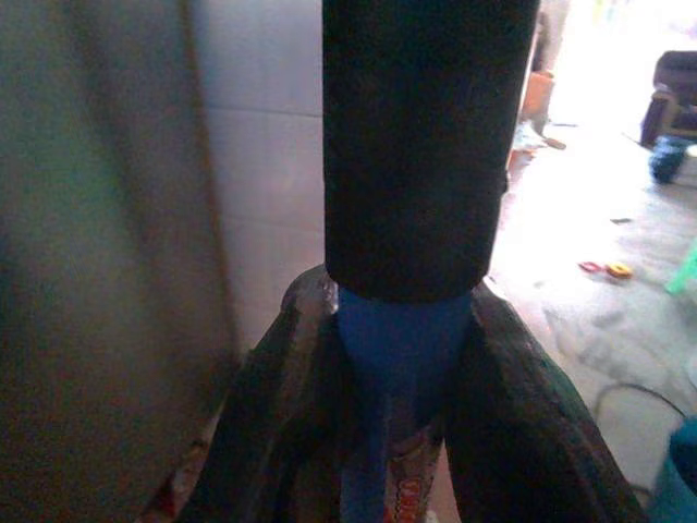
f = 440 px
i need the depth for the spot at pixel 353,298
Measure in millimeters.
65 mm

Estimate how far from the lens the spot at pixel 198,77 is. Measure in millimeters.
801 mm

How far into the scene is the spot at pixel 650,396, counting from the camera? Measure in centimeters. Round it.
114 cm

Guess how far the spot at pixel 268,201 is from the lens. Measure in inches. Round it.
35 in

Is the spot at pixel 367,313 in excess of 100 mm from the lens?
No

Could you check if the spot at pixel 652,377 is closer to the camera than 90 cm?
No

